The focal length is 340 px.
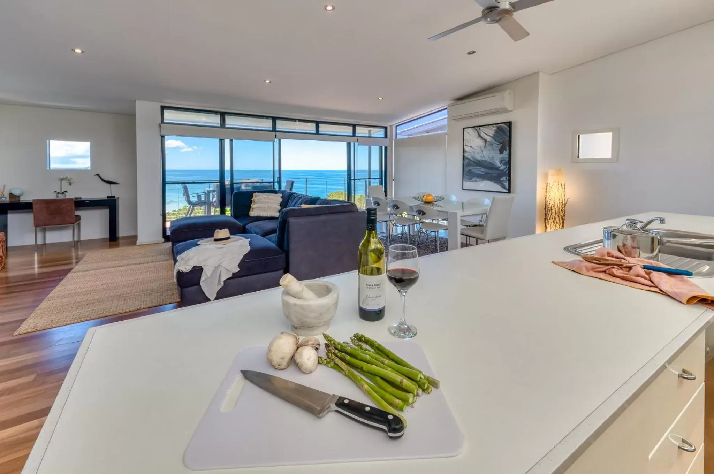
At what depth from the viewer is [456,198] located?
238 inches

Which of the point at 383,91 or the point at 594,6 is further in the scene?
the point at 383,91

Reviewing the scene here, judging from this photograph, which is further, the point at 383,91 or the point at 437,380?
the point at 383,91

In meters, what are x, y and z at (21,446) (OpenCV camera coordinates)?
(-1.48, 0.92, 1.48)

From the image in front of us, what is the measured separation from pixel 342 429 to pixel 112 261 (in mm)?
5457

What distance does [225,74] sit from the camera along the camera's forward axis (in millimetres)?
4520

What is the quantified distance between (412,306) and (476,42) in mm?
3861

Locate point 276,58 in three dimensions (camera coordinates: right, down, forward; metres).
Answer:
(-0.97, -2.15, 4.04)

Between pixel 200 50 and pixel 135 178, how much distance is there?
4208mm

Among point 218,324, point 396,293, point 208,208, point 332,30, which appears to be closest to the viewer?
point 218,324

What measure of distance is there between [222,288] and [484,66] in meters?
4.33

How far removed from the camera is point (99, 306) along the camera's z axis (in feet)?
10.0

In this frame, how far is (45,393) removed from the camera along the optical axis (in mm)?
1846

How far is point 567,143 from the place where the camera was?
16.2ft

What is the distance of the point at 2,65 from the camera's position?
13.1 feet

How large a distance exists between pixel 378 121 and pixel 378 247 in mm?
7823

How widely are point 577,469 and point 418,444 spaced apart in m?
0.25

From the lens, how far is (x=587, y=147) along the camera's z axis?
4.72 m

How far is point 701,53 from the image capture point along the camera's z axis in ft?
11.7

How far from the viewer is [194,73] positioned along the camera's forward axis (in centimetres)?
441

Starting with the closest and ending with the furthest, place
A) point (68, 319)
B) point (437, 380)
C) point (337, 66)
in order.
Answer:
point (437, 380)
point (68, 319)
point (337, 66)

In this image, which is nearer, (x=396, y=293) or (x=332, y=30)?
(x=396, y=293)

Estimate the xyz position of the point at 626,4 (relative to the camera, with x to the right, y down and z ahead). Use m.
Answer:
(2.47, -2.13, 3.07)
